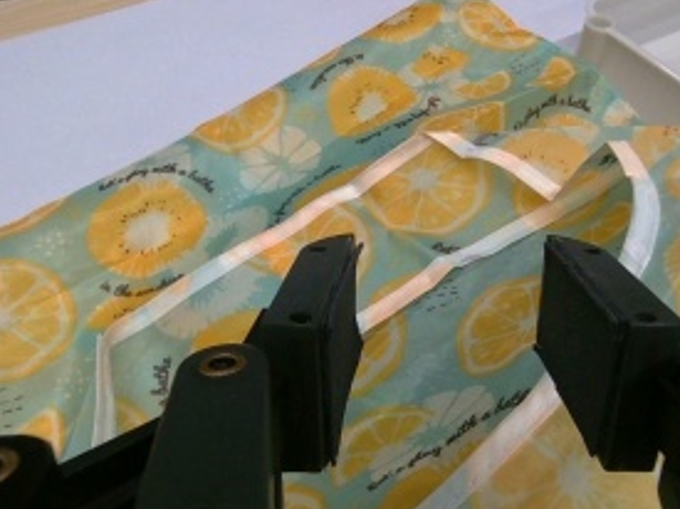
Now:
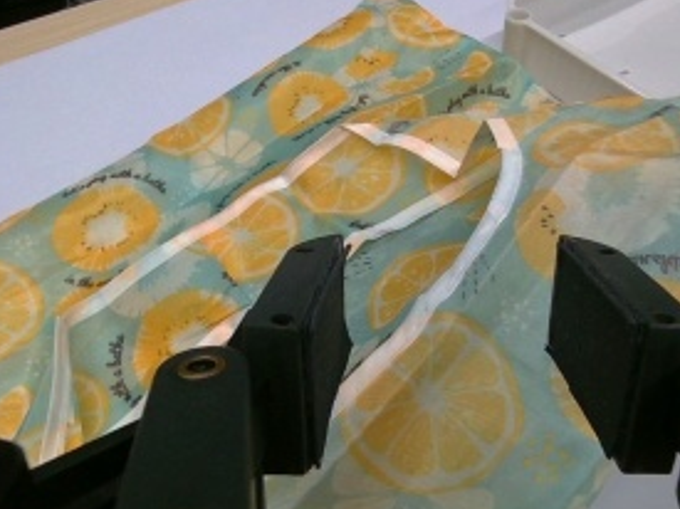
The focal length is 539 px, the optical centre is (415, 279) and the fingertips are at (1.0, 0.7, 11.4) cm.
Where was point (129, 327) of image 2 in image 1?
[178, 349]
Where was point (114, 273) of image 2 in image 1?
[157, 282]
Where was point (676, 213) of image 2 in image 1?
out of view
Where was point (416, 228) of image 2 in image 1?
[506, 255]
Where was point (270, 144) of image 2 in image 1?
[330, 145]
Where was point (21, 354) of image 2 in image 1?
[50, 371]
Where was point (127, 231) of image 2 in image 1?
[170, 233]
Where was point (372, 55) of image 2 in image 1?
[441, 53]
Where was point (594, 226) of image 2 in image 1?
out of view
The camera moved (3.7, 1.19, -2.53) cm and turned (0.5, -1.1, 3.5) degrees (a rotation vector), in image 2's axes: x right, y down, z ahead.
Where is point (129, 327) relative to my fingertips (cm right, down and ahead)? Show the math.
In image 1: (178, 349)
Lens distortion: small
Without the rotation = (178, 349) rotated by (-0.5, 1.1, -3.5) degrees = (195, 367)
Shift in x = 195 - 129 = 66 px
Pixels from centre = 195 - 415 = -220 px
Depth = (focal length * move right - pixels from centre * move ahead) / shift = (539 * 3.7 - (-220) * (-2.53)) / 66 = (1994.3 - 556.6) / 66 = 1437.7 / 66 = 21.8 cm
Right of the camera = (x - centre x) * depth / focal length = (129 - 415) * 21.8 / 539 = -11.6 cm
Down from the camera = (y - centre y) * depth / focal length = (327 - 279) * 21.8 / 539 = 1.9 cm
Offset = (right, down, depth) - fingertips = (-11.6, 1.9, 21.8) - (1.0, 0.7, 11.4) = (-12.6, 1.2, 10.4) cm
If I closed now, would that point be between the fingertips? no
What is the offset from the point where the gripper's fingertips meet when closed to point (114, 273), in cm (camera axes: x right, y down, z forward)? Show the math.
In image 1: (157, 282)
Lens distortion: small
Without the rotation = (157, 282) rotated by (-0.5, 1.1, -3.5) degrees = (170, 302)
Shift in x = 170 - 114 = 56 px
Pixels from centre = 170 - 415 = -245 px
Depth = (focal length * move right - pixels from centre * move ahead) / shift = (539 * 3.7 - (-245) * (-2.53)) / 56 = (1994.3 - 619.85) / 56 = 1374.45 / 56 = 24.5 cm
Right of the camera = (x - centre x) * depth / focal length = (114 - 415) * 24.5 / 539 = -13.7 cm
Down from the camera = (y - centre y) * depth / focal length = (273 - 279) * 24.5 / 539 = -0.3 cm
Offset = (right, down, depth) - fingertips = (-13.7, -0.3, 24.5) - (1.0, 0.7, 11.4) = (-14.7, -1.0, 13.1) cm
If I closed now, would that point be between the fingertips? no
